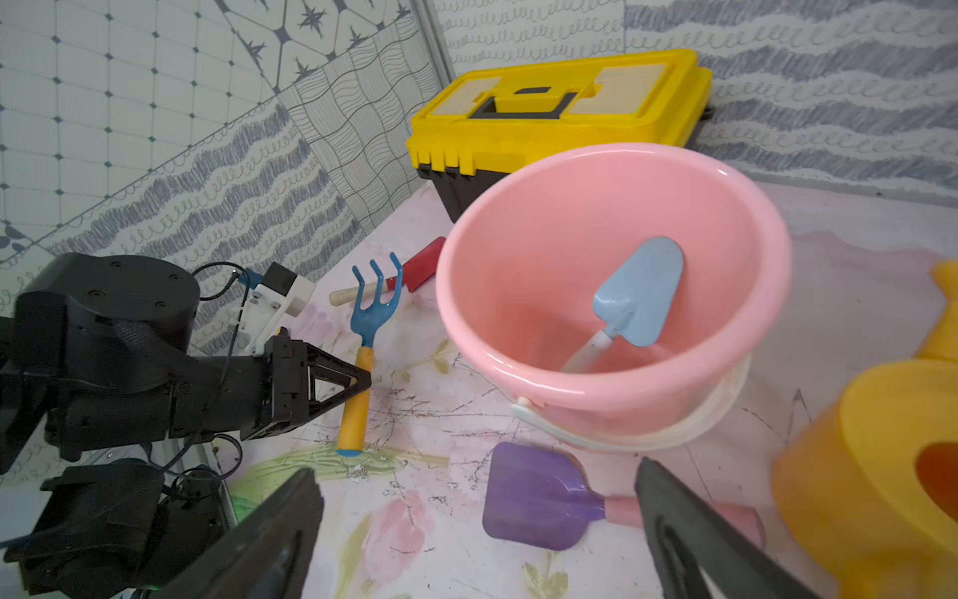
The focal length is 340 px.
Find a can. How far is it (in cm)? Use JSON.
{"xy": [855, 455], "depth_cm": 16.8}
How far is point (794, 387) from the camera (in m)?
0.29
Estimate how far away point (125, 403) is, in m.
0.21
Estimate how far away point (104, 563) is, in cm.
27.7
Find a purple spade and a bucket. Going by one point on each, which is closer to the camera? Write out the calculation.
Purple spade: at (534, 497), depth ≈ 29.8 cm
Bucket: at (518, 291), depth ≈ 35.5 cm
Depths: 29.8 < 35.5
Closer to the camera: purple spade
